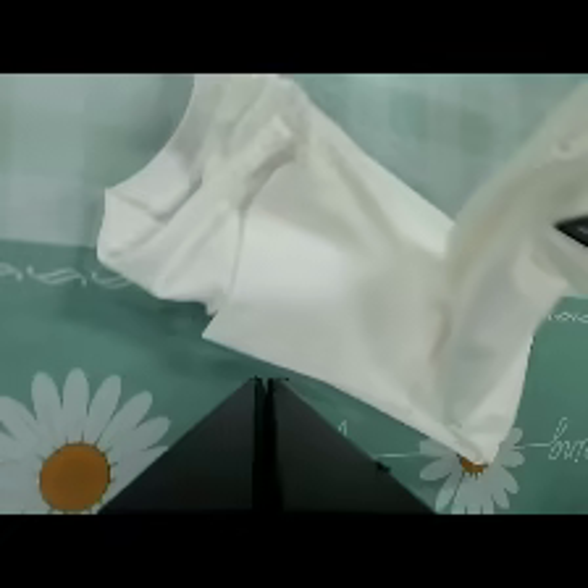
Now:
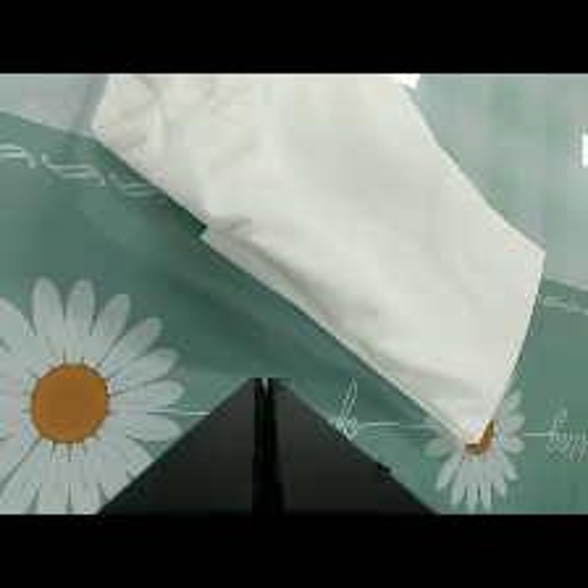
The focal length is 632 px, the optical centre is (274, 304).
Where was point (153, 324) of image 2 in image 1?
[144, 398]
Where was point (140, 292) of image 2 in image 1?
[129, 371]
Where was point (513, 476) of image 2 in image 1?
[515, 489]
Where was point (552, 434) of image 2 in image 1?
[554, 443]
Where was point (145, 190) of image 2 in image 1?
[125, 280]
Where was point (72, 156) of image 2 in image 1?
[56, 262]
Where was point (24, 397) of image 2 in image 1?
[33, 478]
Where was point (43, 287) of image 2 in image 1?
[41, 381]
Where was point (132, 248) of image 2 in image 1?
[118, 333]
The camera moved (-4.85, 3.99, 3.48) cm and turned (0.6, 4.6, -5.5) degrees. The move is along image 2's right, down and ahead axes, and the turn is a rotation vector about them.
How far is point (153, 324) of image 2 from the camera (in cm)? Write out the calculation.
In image 1: (144, 398)
Lens distortion: small
Corrected for the turn = (144, 398) rotated by (-0.6, -4.6, 5.5) degrees = (81, 391)
Shift in x = 81 - 153 = -72 px
Pixels from centre = 81 - 274 = -193 px
Depth = (focal length * move right - pixels from centre * move ahead) / shift = (632 * (-4.85) - (-193) * 3.48) / (-72) = (-3065.2 - (-671.64)) / (-72) = -2393.56 / (-72) = 33.2 cm
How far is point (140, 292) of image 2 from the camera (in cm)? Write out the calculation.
In image 1: (129, 371)
Lens distortion: small
Corrected for the turn = (129, 371) rotated by (-0.6, -4.6, 5.5) degrees = (68, 362)
Shift in x = 68 - 140 = -72 px
Pixels from centre = 68 - 274 = -206 px
Depth = (focal length * move right - pixels from centre * move ahead) / shift = (632 * (-4.85) - (-206) * 3.48) / (-72) = (-3065.2 - (-716.88)) / (-72) = -2348.32 / (-72) = 32.6 cm
